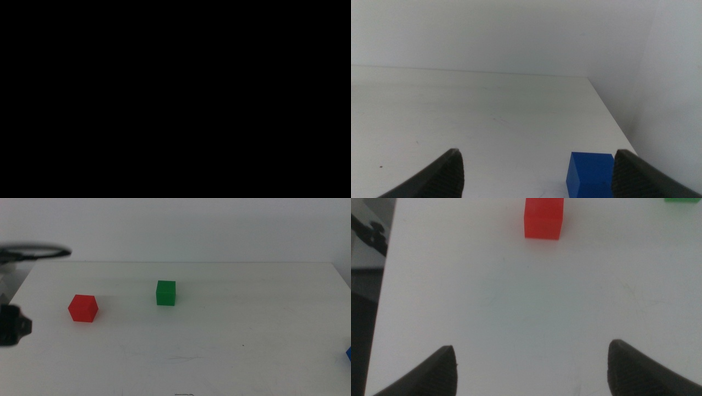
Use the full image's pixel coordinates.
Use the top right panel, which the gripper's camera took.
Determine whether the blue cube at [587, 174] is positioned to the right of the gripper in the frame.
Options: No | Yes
Yes
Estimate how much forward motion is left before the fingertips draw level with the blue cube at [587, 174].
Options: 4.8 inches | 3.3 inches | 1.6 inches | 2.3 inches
4.8 inches
